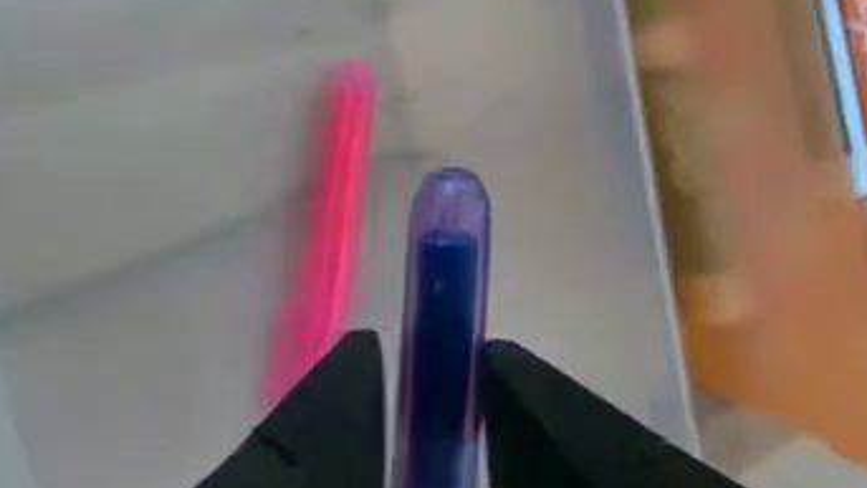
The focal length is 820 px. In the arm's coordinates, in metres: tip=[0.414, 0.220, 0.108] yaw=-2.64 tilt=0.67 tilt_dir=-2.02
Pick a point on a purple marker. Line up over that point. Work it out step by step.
Purple marker: pixel (436, 337)
Where the gripper would land: (200, 324)
Offset right in the image ~ -0.007 m (measured in the arm's xy plane; from this camera angle, the point appears right of the landing spot)
Offset up in the image ~ 0.006 m
Image right, in the arm's axes = (cos(yaw), sin(yaw)) = (cos(-2.64), sin(-2.64)) = (-0.877, -0.481)
Image up, in the arm's axes = (-sin(yaw), cos(yaw)) = (0.481, -0.877)
Move = offset right * image right + offset up * image up = -0.007 * (-0.877, -0.481) + 0.006 * (0.481, -0.877) = (0.009, -0.002) m
Goal = tip + move = (0.414, 0.220) + (0.009, -0.002) = (0.423, 0.218) m
Distance to move = sqrt(0.009**2 + (-0.002)**2) = 0.009 m
Lined up to begin with (within 0.02 m)? 0.009 < 0.02, so yes
